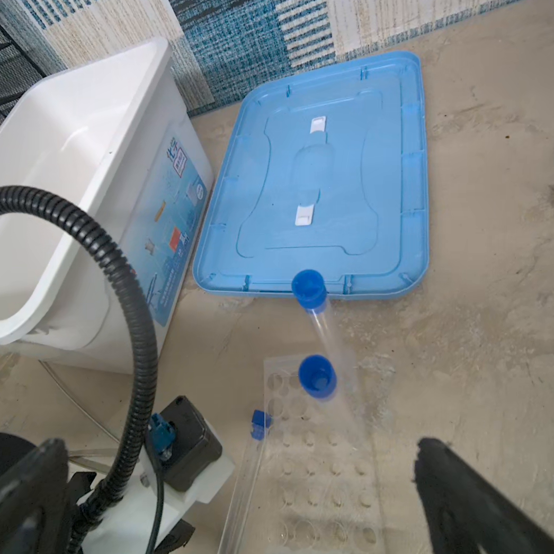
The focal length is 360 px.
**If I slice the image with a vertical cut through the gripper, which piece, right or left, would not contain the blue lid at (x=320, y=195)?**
left

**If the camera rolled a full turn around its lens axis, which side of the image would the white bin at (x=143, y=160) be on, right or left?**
left

